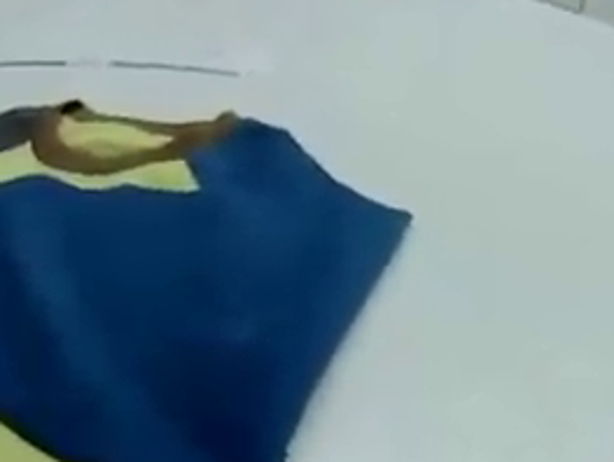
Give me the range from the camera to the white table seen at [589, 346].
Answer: About 0.164 meters from the camera.
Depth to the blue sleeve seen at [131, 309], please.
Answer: About 0.164 meters from the camera.
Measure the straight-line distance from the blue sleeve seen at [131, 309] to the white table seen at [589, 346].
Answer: Looks like 0.170 meters.
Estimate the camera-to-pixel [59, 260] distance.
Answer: I'd say 0.182 meters.
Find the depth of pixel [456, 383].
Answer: Close to 0.150 meters.
